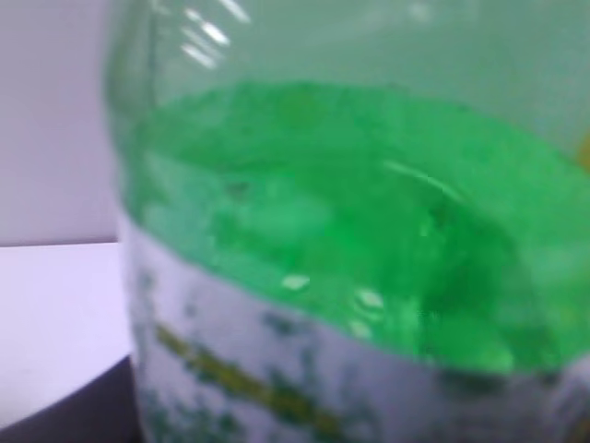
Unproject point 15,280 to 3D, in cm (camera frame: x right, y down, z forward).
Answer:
(-15.3, 3.9, 24.8)

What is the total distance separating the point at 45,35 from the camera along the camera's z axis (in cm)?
24.6

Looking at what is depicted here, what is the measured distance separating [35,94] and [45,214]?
0.075 m

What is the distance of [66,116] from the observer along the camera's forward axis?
26.8 cm

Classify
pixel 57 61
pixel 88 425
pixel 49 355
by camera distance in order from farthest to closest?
pixel 57 61, pixel 49 355, pixel 88 425

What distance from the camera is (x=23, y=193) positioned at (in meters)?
0.279

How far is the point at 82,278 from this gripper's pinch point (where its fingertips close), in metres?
0.183

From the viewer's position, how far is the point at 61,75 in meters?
0.257

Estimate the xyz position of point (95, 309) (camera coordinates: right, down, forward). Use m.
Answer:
(-0.104, 0.052, 0.234)

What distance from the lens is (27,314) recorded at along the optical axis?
22.6 cm

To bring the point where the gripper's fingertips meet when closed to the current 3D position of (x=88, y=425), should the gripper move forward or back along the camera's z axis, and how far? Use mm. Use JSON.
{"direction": "back", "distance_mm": 56}

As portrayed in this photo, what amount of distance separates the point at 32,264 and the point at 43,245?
0.066ft

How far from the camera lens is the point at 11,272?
253 millimetres

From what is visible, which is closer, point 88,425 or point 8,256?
point 88,425

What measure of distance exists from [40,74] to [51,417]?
0.788 feet

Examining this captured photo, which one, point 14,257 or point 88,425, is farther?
point 14,257

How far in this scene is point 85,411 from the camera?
6.8 centimetres

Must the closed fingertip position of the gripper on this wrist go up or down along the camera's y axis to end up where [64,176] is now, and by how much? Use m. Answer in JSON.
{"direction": "up", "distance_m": 0.052}

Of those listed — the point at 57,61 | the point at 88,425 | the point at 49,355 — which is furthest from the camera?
the point at 57,61

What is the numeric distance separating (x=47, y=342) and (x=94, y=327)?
0.81 inches

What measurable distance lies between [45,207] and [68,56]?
0.095 m

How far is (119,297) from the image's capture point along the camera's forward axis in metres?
0.245

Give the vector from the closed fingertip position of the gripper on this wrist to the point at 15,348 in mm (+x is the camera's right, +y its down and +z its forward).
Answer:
(-130, 31, 87)

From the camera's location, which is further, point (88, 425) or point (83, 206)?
point (83, 206)

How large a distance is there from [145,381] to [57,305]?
18.6 cm

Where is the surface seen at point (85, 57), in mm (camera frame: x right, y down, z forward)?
(-120, -85, 257)

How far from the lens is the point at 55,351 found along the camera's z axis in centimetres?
20.7
